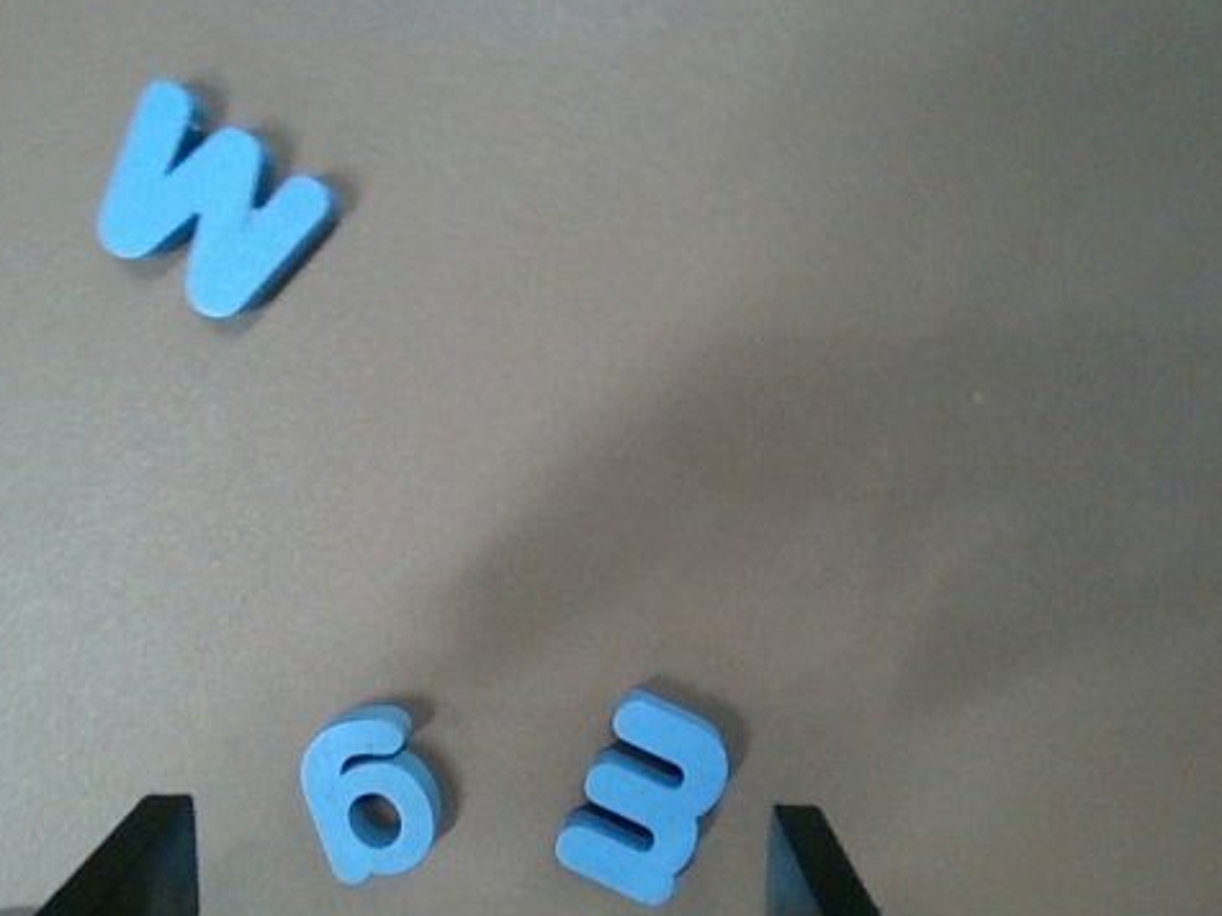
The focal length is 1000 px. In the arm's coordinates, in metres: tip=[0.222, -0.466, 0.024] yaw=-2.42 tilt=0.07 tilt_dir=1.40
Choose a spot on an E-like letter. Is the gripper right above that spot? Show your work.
E-like letter: at (641, 793)
Spot straight below the gripper: (503, 769)
Error right in the image ≈ 0.027 m
Error up in the image ≈ -0.001 m
Image right, in the arm's axes = (cos(yaw), sin(yaw)) = (cos(-2.42), sin(-2.42)) = (-0.751, -0.661)
Image up, in the arm's axes = (-sin(yaw), cos(yaw)) = (0.661, -0.751)
Move = error right × image right + error up × image up = 0.027 × (-0.751, -0.661) + (-0.001) × (0.661, -0.751) = (-0.021, -0.017) m
New position = tip + move = (0.222, -0.466) + (-0.021, -0.017) = (0.201, -0.483) m
Distance to move = √((-0.021)² + (-0.017)²) = 0.027 m
Lined up (within 0.02 m)? 0.027 ≥ 0.02, so no
